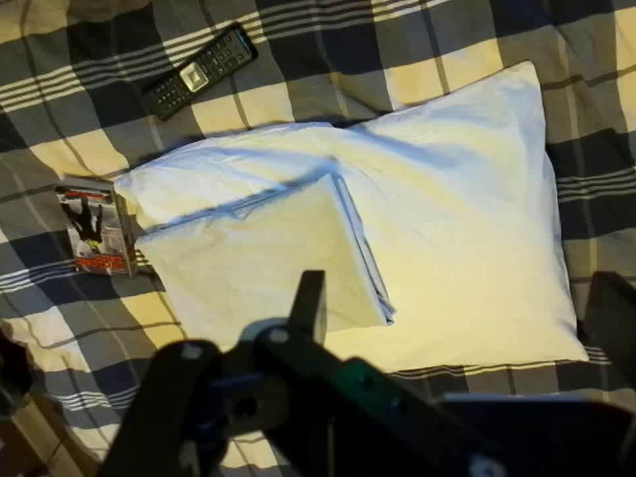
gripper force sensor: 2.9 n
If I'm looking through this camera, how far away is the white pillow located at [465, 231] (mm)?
Estimated at 638 millimeters.
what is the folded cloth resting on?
the folded cloth is lying on top of the white pillow.
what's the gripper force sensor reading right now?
the gripper force sensor reads 2.9 n.
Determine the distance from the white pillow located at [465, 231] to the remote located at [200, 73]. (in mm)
I get 436 millimeters.
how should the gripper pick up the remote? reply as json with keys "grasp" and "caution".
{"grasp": "close the fingers across its narrow width near the middle", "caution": "grip gently and avoid pressing the buttons"}
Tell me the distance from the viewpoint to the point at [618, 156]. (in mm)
Maybe 631 millimeters.
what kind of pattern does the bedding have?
it has a plaid pattern with dark and light checks and thin stripes.
